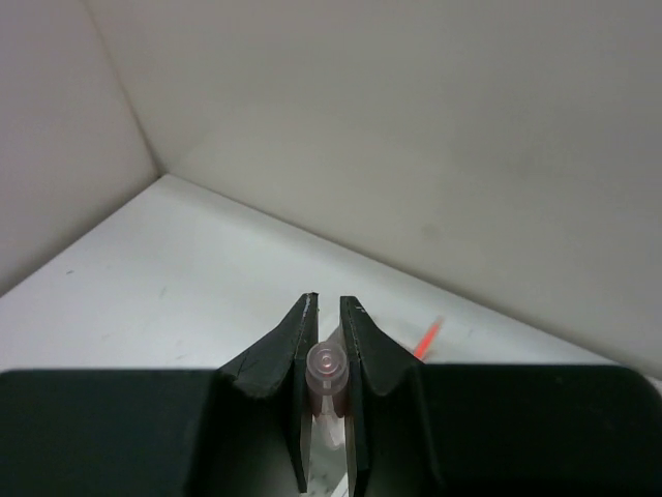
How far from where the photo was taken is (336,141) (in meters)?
0.461

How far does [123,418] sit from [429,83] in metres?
0.375

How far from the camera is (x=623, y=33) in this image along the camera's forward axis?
263mm

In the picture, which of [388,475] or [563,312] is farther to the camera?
[563,312]

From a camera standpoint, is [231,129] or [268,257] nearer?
[231,129]

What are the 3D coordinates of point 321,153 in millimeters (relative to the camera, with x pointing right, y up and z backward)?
(-8, 111, -489)

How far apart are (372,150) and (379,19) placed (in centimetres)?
13.4

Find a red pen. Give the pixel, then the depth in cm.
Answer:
(328, 364), 9.8 cm

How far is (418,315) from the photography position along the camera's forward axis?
50.7 cm

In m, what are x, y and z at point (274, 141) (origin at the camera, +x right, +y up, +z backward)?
(-0.067, 0.133, -0.516)

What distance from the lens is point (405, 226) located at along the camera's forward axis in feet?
1.625

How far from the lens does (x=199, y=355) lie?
0.482 m

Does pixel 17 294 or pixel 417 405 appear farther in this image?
pixel 17 294

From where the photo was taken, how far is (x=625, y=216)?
0.342 metres

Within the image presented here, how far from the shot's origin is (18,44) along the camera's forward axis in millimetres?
476

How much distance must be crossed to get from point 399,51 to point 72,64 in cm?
44.8

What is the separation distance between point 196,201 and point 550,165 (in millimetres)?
524

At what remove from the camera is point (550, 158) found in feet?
1.126
